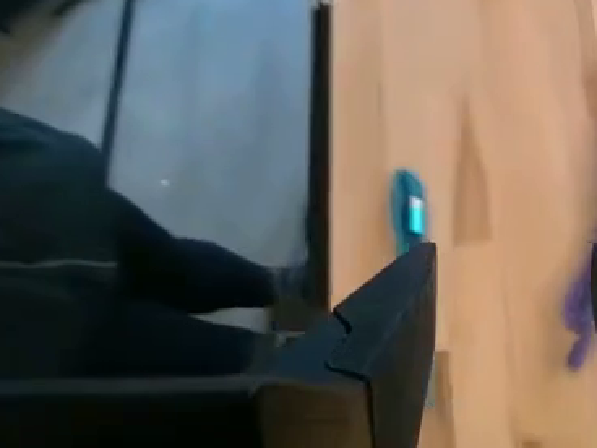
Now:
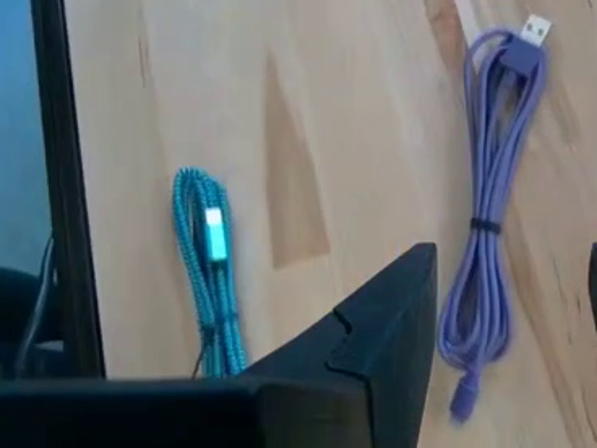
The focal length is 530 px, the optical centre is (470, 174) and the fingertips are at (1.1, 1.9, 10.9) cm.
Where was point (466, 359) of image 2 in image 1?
[581, 327]
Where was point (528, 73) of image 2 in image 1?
out of view
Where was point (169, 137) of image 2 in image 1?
[391, 145]
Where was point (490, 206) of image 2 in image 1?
out of view
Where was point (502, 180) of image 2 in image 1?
out of view
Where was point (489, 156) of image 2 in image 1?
out of view
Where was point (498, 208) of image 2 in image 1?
out of view
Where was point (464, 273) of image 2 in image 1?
[589, 265]
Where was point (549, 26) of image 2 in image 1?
out of view
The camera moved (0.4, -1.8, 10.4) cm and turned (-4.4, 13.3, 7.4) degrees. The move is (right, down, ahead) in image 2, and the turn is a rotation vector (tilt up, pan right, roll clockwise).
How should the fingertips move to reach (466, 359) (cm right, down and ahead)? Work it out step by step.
In image 1: (581, 327)
Lens distortion: small
Without the rotation = (581, 327) rotated by (4.4, -13.3, -7.4) degrees = (471, 274)
Disparity in y = 274 - 359 = -85 px
Pixels from centre = 274 - 174 = 100 px
Depth = (focal length · move down - pixels from centre · move ahead) / disparity = (530 · (-1.8) - 100 · 10.4) / (-85) = (-954 - 1040) / (-85) = -1994 / (-85) = 23.5 cm
Right of the camera = (x - centre x) · depth / focal length = (466 - 470) · 23.5 / 530 = -0.2 cm
Down from the camera = (y - centre y) · depth / focal length = (359 - 174) · 23.5 / 530 = 8.2 cm
From the fingertips = (right, down, depth) - fingertips = (-0.2, 8.2, 23.5) - (1.1, 1.9, 10.9) = (-1.3, 6.3, 12.6) cm
Between the fingers? no
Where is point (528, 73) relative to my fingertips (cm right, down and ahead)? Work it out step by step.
In image 1: out of view, so can't triangulate
Depth by eye ≈ 25.4 cm
Right of the camera = (x - centre x) · depth / focal length = (528 - 470) · 25.4 / 530 = 2.8 cm
Down from the camera = (y - centre y) · depth / focal length = (73 - 174) · 25.4 / 530 = -4.8 cm
From the fingertips = (right, down, depth) - fingertips = (2.8, -4.8, 25.4) - (1.1, 1.9, 10.9) = (1.7, -6.7, 14.5) cm
Between the fingers? no
